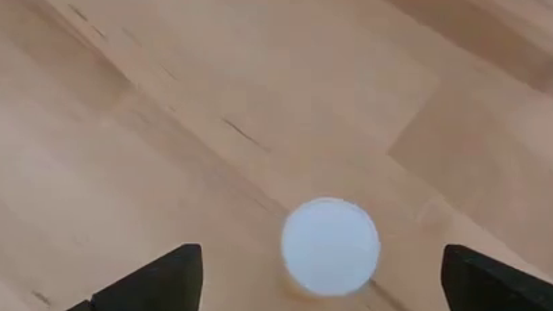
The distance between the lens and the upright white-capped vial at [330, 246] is 11.2 centimeters.
